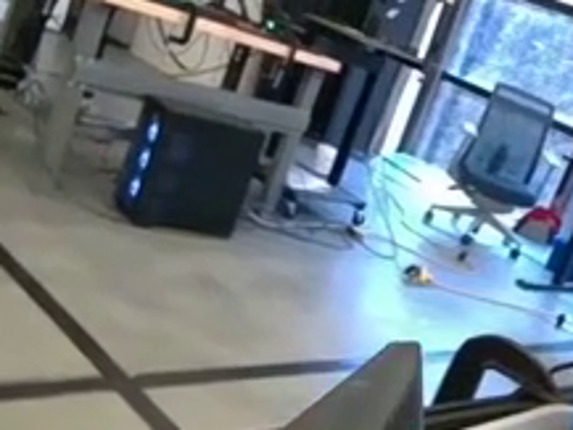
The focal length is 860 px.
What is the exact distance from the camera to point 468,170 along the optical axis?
5123 millimetres

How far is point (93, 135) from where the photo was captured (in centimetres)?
482.3

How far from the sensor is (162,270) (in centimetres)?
353.3

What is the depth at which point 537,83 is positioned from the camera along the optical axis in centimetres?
547.2

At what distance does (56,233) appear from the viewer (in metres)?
3.538

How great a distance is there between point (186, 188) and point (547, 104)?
7.637 feet

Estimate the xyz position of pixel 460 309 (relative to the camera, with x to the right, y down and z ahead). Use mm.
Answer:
(900, 487, 4310)

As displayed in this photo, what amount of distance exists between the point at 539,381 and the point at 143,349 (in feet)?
7.236

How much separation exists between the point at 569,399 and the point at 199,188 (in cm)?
336.7

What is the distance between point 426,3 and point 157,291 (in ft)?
8.502

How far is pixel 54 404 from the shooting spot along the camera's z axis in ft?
7.558

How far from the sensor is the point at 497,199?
5.119 meters

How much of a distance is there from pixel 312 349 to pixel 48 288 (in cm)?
93.4

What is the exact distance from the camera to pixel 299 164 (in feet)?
17.786

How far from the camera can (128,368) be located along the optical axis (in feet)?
8.725

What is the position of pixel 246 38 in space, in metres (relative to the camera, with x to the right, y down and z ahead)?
(-0.150, -0.762, 3.798)

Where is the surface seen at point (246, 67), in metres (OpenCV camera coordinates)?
(-0.180, -0.766, 4.568)
